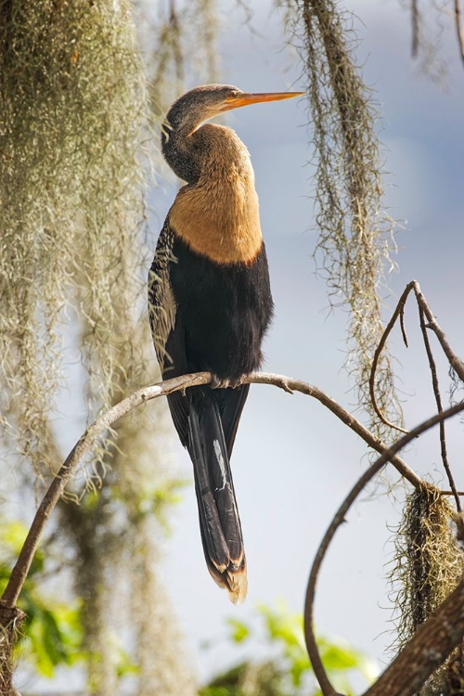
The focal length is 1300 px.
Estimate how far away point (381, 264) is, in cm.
132.9
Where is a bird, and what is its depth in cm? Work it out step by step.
Pixel: (212, 303)
Edge pixels: (208, 84), (234, 600)
Size in the image = √((234 − 208)² + (600 − 84)²) = 517 px
Actual size ≈ 60.0 cm
Depth = focal length × actual size ÷ size in the image = 1300 × 60.0 ÷ 517 = 150.9 cm
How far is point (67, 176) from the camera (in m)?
1.243
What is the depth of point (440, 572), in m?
1.166
